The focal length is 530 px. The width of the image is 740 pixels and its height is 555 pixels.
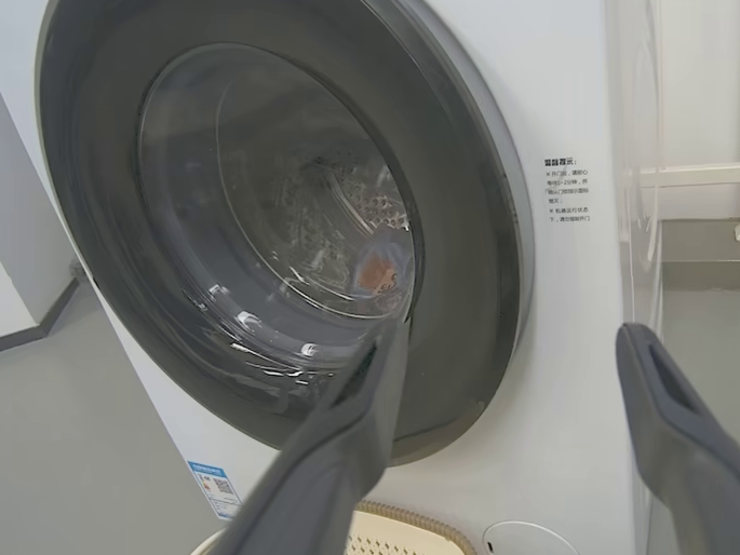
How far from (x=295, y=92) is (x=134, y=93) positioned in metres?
0.14

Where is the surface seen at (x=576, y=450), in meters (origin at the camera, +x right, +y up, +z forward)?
(0.176, -0.151, 0.440)

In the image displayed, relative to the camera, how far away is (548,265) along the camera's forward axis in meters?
0.38

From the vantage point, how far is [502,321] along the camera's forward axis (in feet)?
1.19

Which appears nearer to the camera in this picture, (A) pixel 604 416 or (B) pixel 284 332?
(A) pixel 604 416

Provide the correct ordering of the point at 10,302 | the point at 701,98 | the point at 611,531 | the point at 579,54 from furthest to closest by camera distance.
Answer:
the point at 10,302 > the point at 701,98 > the point at 611,531 > the point at 579,54

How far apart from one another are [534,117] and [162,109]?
341 millimetres

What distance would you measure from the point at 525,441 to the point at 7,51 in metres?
0.58

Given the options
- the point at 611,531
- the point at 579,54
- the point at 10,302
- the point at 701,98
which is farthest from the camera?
the point at 10,302

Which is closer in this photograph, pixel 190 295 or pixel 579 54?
pixel 579 54

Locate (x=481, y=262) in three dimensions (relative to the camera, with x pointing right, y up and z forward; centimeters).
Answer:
(7.4, 1.0, 35.3)

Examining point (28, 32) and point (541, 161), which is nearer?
point (541, 161)

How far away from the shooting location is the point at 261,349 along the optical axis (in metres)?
0.57

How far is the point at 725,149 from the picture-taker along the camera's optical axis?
97.1 centimetres

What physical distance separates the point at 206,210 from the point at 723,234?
1.04 meters

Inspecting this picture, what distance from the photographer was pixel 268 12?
368mm

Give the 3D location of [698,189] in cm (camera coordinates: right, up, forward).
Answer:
(72.2, 19.4, 105.2)

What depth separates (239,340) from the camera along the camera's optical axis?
58.2cm

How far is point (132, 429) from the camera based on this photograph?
1.13 meters

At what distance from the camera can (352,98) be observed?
14.46 inches

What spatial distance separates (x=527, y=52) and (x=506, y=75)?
21 mm

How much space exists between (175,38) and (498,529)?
52.5cm

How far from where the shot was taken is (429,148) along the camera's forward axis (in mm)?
341
